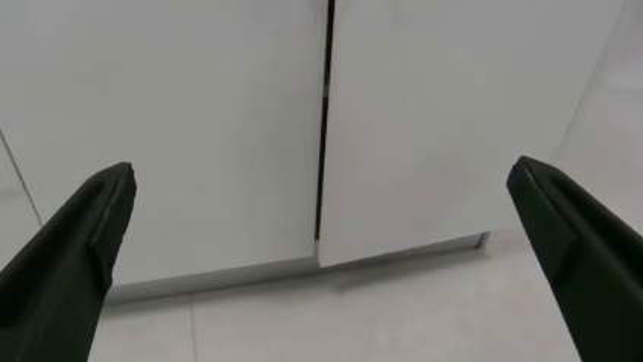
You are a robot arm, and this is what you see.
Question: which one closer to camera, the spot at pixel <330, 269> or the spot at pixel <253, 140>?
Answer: The spot at pixel <253, 140> is nearer the lens.

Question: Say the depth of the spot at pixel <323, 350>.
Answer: Roughly 79.1 cm from the viewpoint.

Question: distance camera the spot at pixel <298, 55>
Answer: The spot at pixel <298, 55> sits about 58.7 cm away.

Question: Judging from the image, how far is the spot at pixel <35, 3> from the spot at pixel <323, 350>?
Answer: Straight line: 61.2 cm.

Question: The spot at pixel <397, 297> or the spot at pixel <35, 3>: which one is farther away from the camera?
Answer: The spot at pixel <397, 297> is the farther one.

